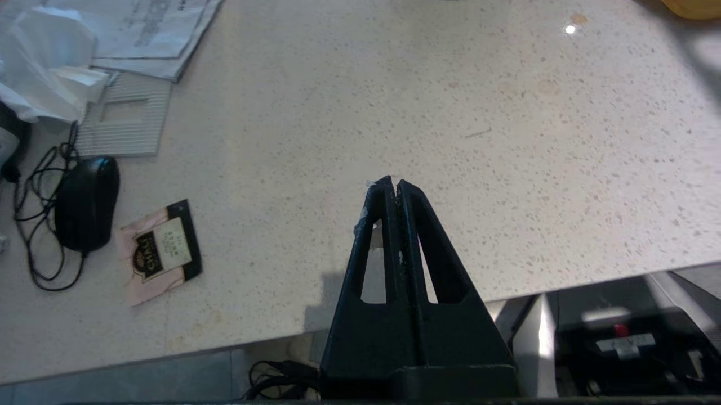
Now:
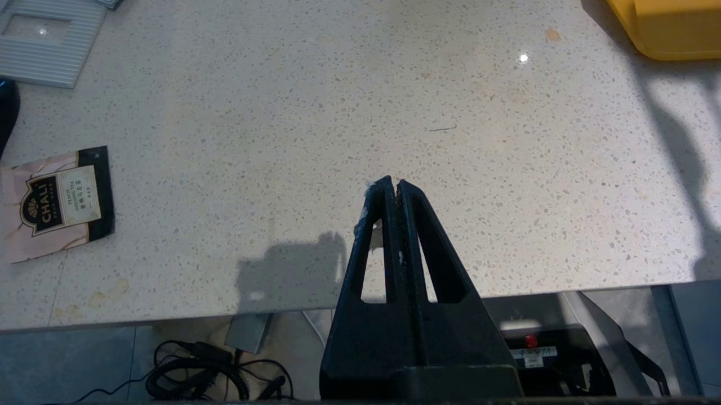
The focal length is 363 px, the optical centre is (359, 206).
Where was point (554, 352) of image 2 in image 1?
[651, 340]
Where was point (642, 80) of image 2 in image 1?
[686, 44]
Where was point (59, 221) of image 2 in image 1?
[161, 268]
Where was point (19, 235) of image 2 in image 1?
[133, 283]
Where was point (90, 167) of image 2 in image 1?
[177, 219]
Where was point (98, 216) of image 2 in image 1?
[189, 259]
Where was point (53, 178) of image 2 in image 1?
[151, 232]
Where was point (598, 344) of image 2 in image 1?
[704, 327]
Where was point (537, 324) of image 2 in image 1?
[626, 311]
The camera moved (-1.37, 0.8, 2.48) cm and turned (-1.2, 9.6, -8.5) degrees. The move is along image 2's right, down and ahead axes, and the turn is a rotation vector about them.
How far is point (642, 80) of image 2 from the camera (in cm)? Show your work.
Match in image 1: (686, 44)
Lens distortion: small
With the camera's turn undone = (686, 44) rotated by (1.2, -9.6, 8.5) degrees = (609, 96)
Shift in x = 609 - 642 = -33 px
Pixels from centre = 609 - 359 = 250 px
Depth = (focal length × move right - pixels from centre × move ahead) / shift = (363 × (-1.37) - 250 × 2.48) / (-33) = (-497.31 - 620) / (-33) = -1117.31 / (-33) = 33.9 cm
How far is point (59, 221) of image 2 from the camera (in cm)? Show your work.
Match in image 1: (161, 268)
Lens distortion: small
With the camera's turn undone = (161, 268) rotated by (1.2, -9.6, 8.5) degrees = (66, 229)
Shift in y = 229 - 221 = 8 px, too small to triangulate
Depth ≈ 33.1 cm
